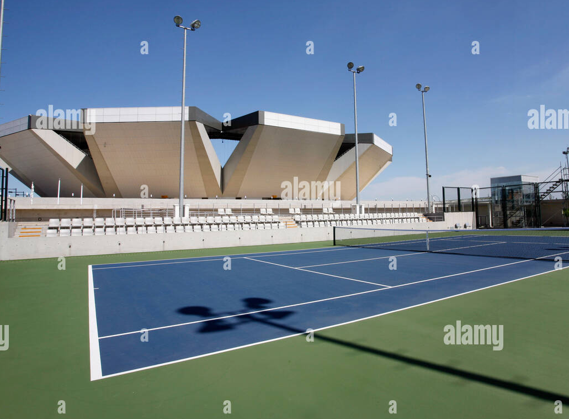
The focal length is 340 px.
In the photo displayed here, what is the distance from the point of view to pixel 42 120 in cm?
3741

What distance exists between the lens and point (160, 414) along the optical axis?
322cm

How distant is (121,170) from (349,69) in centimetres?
2773

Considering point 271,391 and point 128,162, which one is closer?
point 271,391

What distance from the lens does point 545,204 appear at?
30.6 meters

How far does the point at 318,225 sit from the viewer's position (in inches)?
1132

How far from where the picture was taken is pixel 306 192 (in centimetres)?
4972

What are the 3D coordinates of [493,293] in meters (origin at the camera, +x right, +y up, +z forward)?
(4.86, -1.94, 7.41)

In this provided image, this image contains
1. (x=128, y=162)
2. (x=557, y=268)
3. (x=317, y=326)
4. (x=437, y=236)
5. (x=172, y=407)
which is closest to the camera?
(x=172, y=407)

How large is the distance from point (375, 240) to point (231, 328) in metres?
21.0

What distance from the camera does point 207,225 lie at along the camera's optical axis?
23.8 meters

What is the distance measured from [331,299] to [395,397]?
427 cm

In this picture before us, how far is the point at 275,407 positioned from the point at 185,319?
12.0 ft

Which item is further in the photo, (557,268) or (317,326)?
(557,268)

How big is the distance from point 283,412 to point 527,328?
14.3ft

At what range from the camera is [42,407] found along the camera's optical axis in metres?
3.48

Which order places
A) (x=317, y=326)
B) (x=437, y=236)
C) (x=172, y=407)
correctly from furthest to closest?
(x=437, y=236), (x=317, y=326), (x=172, y=407)

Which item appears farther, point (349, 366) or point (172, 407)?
point (349, 366)

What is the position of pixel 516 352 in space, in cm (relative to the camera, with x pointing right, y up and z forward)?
(306, -189, 416)

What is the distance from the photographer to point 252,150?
39.9 metres

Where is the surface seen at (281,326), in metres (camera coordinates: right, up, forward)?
(-0.04, -2.00, 5.71)

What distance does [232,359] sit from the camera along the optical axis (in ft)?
14.6

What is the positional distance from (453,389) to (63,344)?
5.49 meters
